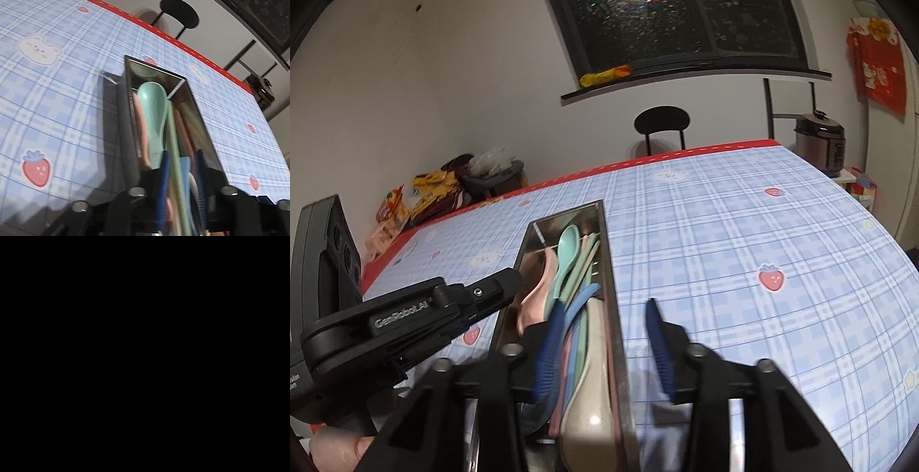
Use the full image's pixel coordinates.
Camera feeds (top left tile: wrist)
> Estimate the camera's range to pixel (46, 68).
~18.7 cm
> please estimate depth for the pale green handle near (175, 147)
~18.8 cm
> closer one? pixel (187, 211) / pixel (231, 118)
pixel (187, 211)
> How much further from the camera does pixel (102, 116) appear to be than pixel (134, 210)?
~11.9 cm
> Compare pixel (179, 174) with pixel (216, 143): which one is closer to the camera?
pixel (179, 174)
